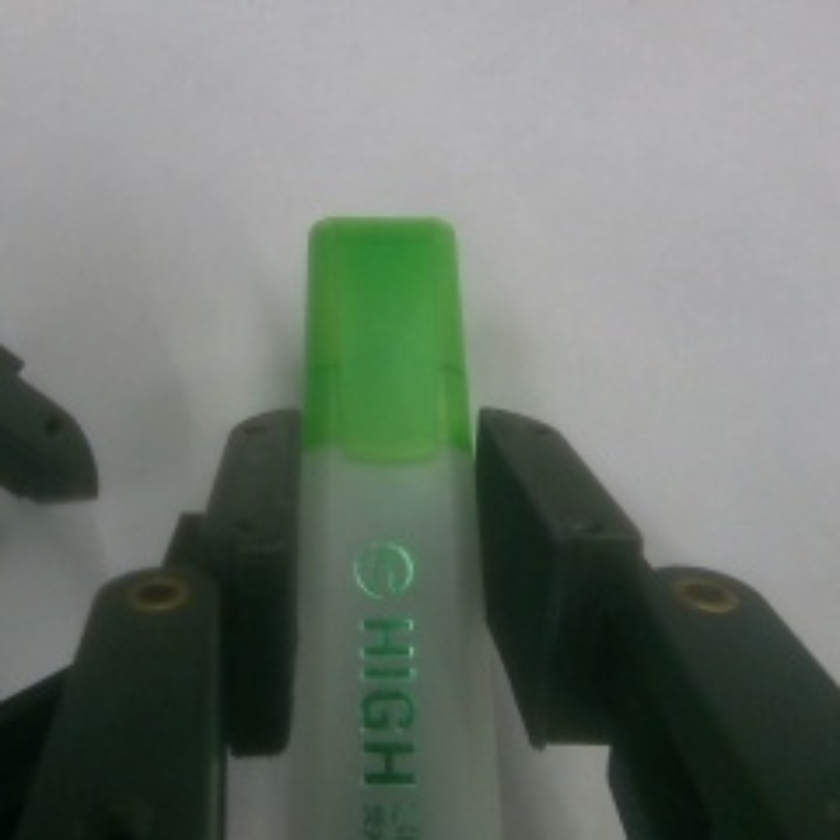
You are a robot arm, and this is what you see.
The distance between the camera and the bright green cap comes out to 9 centimeters.
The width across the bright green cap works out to 2 centimeters.
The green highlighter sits 7 centimeters from the camera.
